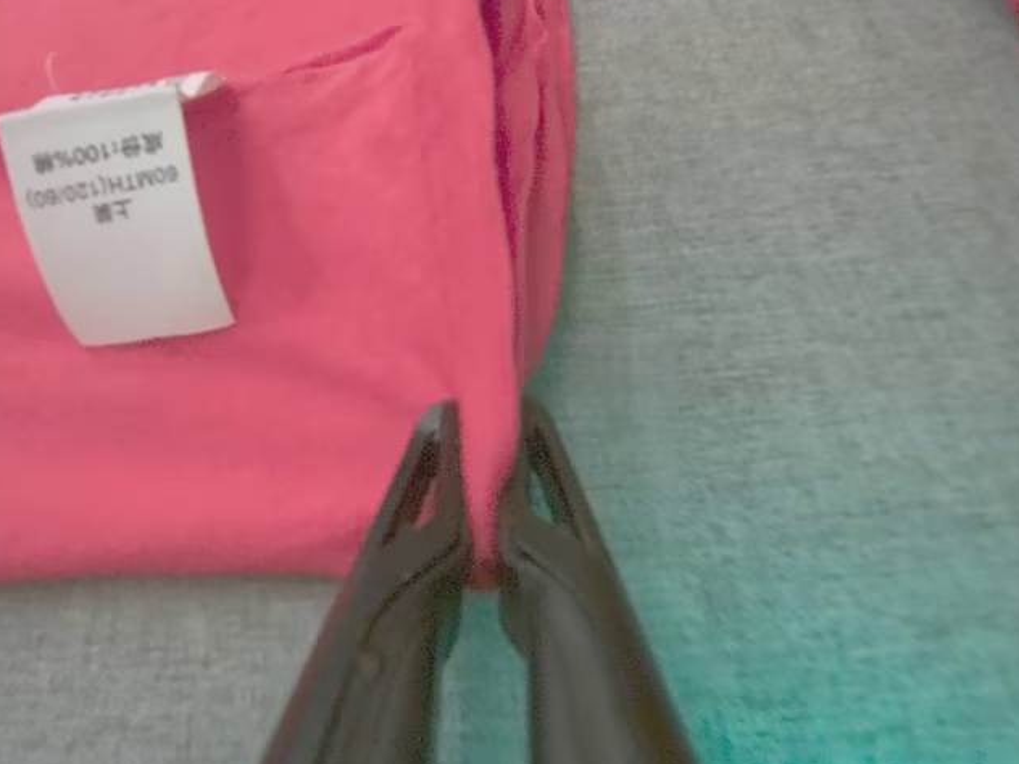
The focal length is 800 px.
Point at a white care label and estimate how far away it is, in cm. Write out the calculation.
Position in the image: (95, 145)
Opposite edges: (106, 91), (142, 338)
Span in the image = sqrt((142 - 106)^2 + (338 - 91)^2) = 250 px
Real span: about 3.4 cm
Distance = focal length * real span / span in the image = 800 * 3.4 / 250 = 10.9 cm
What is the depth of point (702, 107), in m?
0.135
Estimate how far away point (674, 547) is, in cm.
9.6
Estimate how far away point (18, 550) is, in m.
0.104
